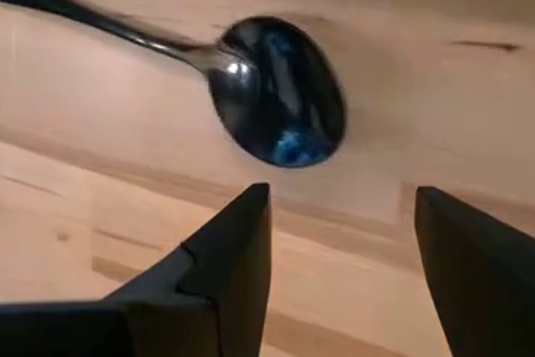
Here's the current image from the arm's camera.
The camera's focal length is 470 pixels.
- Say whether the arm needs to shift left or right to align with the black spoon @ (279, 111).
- Left
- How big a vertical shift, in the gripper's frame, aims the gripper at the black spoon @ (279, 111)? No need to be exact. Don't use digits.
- Up: fourteen millimetres
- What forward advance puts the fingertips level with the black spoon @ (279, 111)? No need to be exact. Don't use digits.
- Twenty-three millimetres
